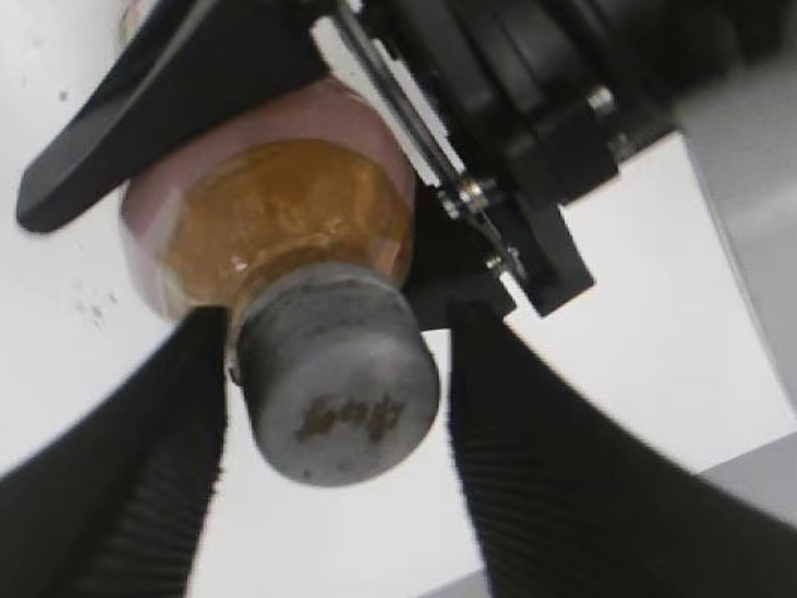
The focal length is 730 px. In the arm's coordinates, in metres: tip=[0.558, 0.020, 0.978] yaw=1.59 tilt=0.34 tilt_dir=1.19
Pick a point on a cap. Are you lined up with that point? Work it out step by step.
Cap: at (334, 381)
Where the gripper would land: (342, 364)
Offset right in the image ≈ -0.005 m
Offset up in the image ≈ 0.009 m (measured parallel to the ground, though from here the point appears below the landing spot)
Image right, in the arm's axes = (cos(yaw), sin(yaw)) = (cos(1.59), sin(1.59)) = (-0.019, 1.000)
Image up, in the arm's axes = (-sin(yaw), cos(yaw)) = (-1.000, -0.019)
Move = offset right * image right + offset up * image up = -0.005 * (-0.019, 1.000) + 0.009 * (-1.000, -0.019) = (-0.009, -0.005) m
New position = tip + move = (0.558, 0.020) + (-0.009, -0.005) = (0.549, 0.015) m
Length of the move = sqrt((-0.009)^2 + (-0.005)^2) = 0.010 m
Lined up (within 0.02 m)? 0.010 < 0.02, so yes
